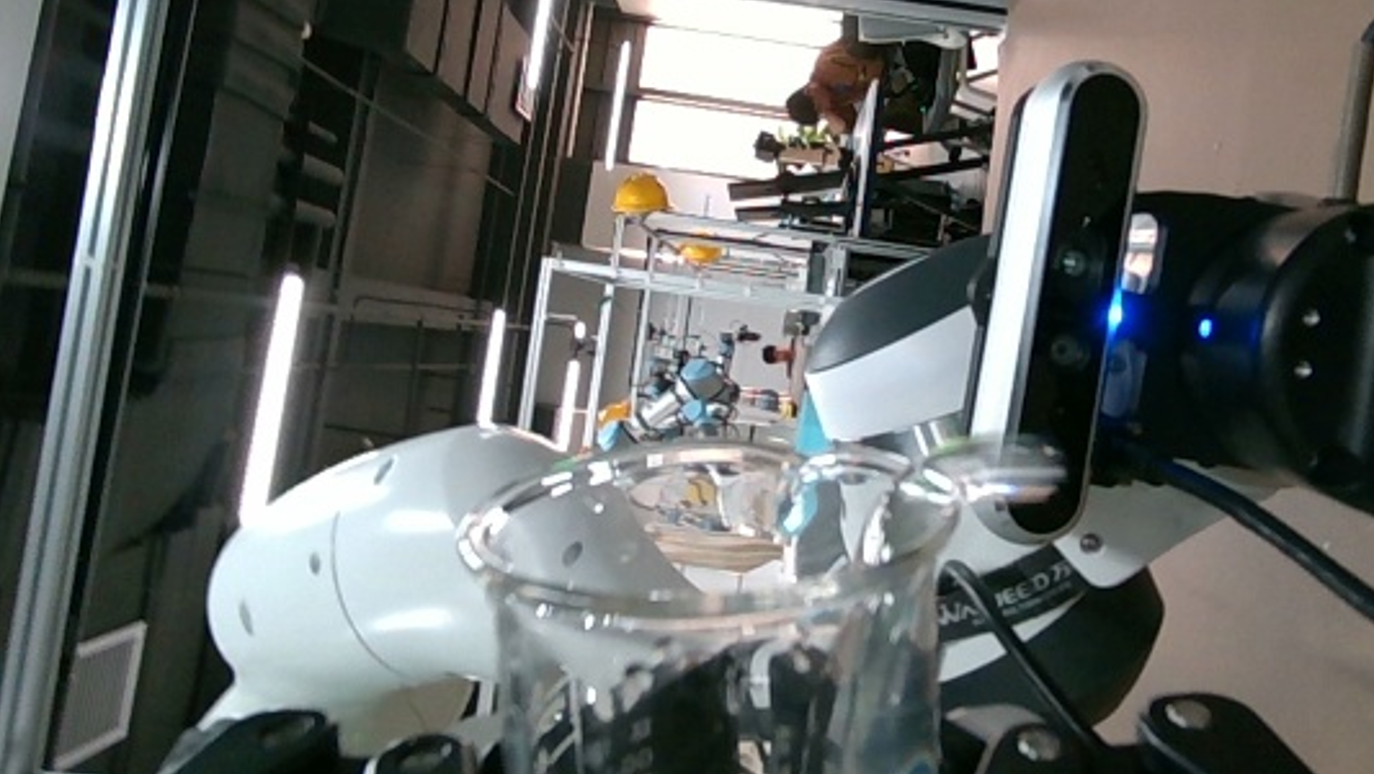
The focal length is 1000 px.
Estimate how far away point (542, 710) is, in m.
0.095
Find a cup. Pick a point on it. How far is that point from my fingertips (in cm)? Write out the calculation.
Where the fingertips would meet: pixel (762, 646), depth ≈ 16.4 cm
Cup: pixel (715, 607), depth ≈ 9.2 cm
Forward = object depth − fingertip depth = 9.2 − 16.4 = -7.2 cm
Right of the fingertips ≈ 0.0 cm
Down from the fingertips ≈ -3.0 cm
Distance = √(forward² + right² + down²) = √((-7.2)² + 0.0² + (-3.0)²) = 7.8 cm
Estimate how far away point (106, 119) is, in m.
1.246
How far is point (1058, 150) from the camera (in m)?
0.188
